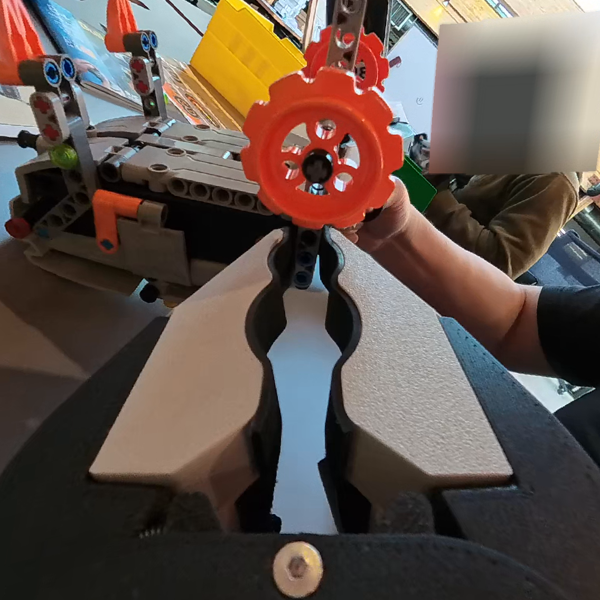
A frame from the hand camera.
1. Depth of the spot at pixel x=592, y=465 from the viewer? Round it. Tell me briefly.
Roughly 0.07m from the viewpoint.
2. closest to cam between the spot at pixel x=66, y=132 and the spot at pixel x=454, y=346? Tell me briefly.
It's the spot at pixel x=454, y=346.
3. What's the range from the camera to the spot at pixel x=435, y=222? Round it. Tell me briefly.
Depth: 1.05m.
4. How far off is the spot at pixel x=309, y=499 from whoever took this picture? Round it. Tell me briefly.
It's roughly 0.19m from the lens.
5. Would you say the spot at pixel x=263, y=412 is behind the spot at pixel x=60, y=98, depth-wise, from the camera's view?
no
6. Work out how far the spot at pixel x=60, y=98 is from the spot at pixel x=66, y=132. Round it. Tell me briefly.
Close to 0.01m.
